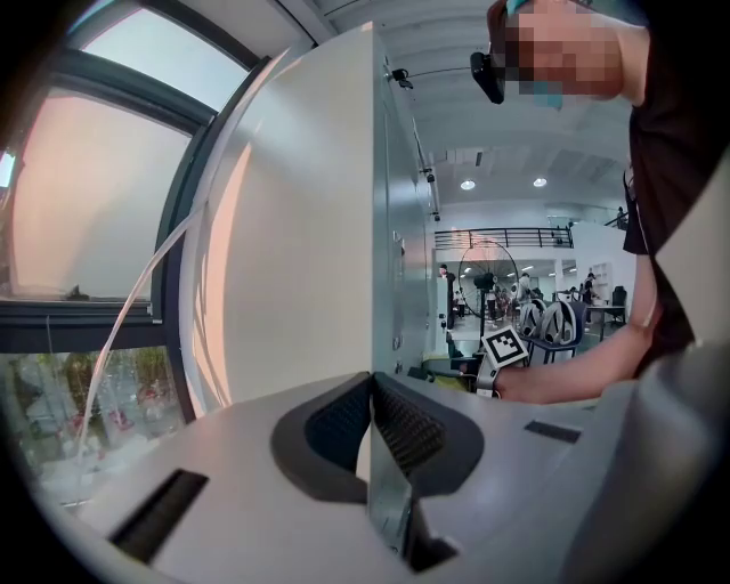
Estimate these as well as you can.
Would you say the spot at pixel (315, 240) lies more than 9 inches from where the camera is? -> Nope
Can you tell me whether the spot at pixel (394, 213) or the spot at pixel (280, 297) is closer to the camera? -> The spot at pixel (280, 297)
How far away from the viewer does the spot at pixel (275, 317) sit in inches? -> 4.9 inches
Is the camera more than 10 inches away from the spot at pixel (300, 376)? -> Nope
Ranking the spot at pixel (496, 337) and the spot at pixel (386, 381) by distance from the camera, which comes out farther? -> The spot at pixel (496, 337)
